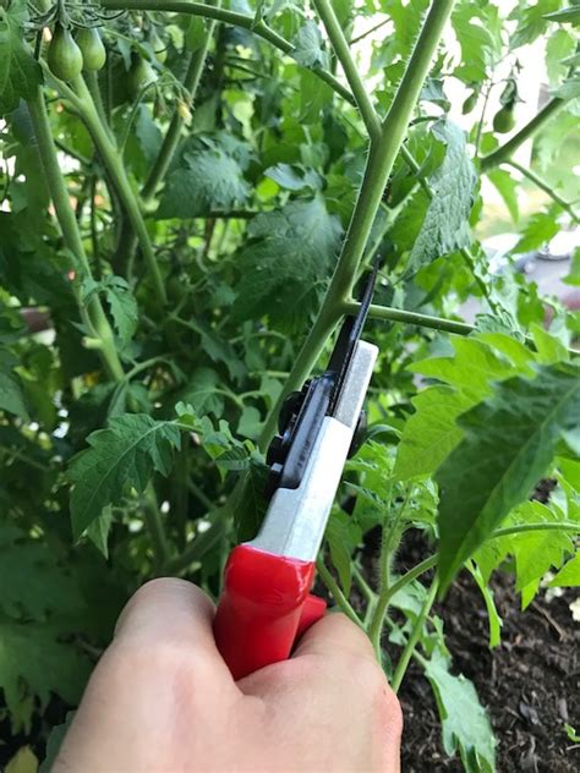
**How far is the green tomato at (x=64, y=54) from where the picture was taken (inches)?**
27.9 in

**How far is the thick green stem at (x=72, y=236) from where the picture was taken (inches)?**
33.0 in

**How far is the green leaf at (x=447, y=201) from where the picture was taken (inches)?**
27.3 in

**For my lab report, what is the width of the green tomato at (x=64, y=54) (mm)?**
20 mm

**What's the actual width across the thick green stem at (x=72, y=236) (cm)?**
1.2 cm

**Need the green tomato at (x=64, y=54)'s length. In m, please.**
0.034 m

